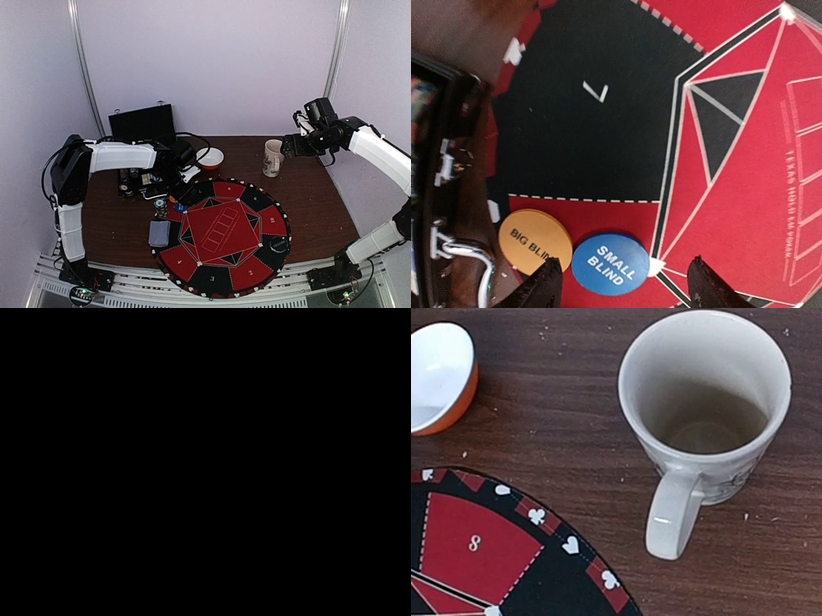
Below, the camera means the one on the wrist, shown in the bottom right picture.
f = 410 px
Input: What's the camera's distance to the spot at pixel (460, 461) (cm)?
Output: Approx. 38.4 cm.
Input: From this vantage point, how far off is the spot at pixel (443, 359) (cm)?
Output: Approx. 39.7 cm.
Input: i need the depth for the white mug at pixel (704, 408)
(Unit: cm)
Output: Approx. 31.4 cm.
Input: Estimate how far the white mug at pixel (704, 408) lies from the spot at pixel (676, 592) in the physical scene. (Unit: cm)
Output: Approx. 14.6 cm.
Input: How far from the camera would you say the spot at pixel (587, 592) is (cm)?
Output: Approx. 31.9 cm.
